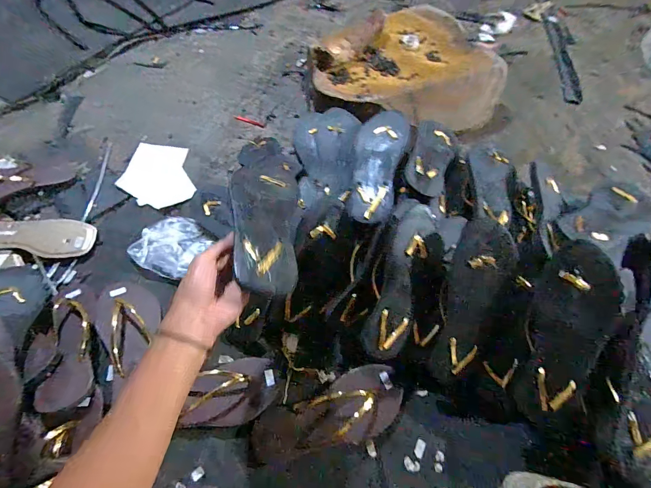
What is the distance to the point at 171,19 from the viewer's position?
1062mm

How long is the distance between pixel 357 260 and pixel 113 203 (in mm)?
571

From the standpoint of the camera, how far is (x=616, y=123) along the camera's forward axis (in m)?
0.858

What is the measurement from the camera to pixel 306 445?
19.46 inches

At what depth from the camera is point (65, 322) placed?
1.765 ft

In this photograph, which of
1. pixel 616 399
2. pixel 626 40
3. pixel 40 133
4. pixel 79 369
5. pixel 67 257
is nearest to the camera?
pixel 616 399

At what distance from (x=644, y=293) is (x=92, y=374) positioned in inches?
33.31

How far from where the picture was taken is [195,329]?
331 millimetres

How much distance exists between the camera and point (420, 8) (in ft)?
3.207

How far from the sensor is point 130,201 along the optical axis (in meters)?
0.733

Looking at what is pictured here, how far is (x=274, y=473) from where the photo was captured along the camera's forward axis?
0.475 metres

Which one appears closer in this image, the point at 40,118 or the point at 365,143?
the point at 365,143

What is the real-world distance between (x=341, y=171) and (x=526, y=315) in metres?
0.374

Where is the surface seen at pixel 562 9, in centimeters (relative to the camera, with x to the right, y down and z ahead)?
(74.4, -73.8, 104.0)

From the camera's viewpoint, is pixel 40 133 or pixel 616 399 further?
pixel 40 133

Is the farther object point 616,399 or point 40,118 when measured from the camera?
point 40,118

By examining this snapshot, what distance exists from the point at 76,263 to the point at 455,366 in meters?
0.713

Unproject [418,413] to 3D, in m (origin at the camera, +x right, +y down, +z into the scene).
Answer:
(0.146, 0.266, 0.520)

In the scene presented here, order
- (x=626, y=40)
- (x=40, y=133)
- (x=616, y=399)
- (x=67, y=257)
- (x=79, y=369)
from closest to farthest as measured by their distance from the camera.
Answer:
(x=616, y=399)
(x=79, y=369)
(x=67, y=257)
(x=40, y=133)
(x=626, y=40)

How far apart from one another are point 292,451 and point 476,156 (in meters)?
0.582

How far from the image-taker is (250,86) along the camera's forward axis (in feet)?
3.103

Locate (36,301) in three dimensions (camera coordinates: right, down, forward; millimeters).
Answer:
(-482, 96, 552)

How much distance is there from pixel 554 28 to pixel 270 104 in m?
0.916
